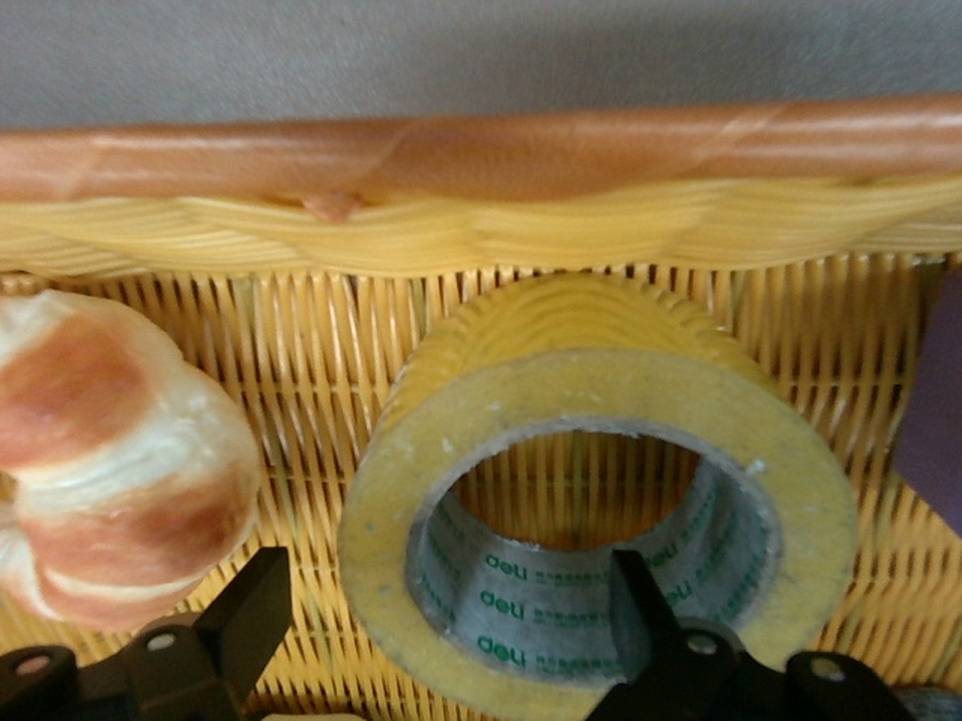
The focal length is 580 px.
The up/down move of the end effector in its own frame that lines it up with the basket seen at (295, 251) is 9.1 cm up.
The sideways correction needed to align the end effector with the tape seen at (492, 619) is 1.2 cm right.
Measured sideways from the fingers, the position of the basket is 3.3 cm left.
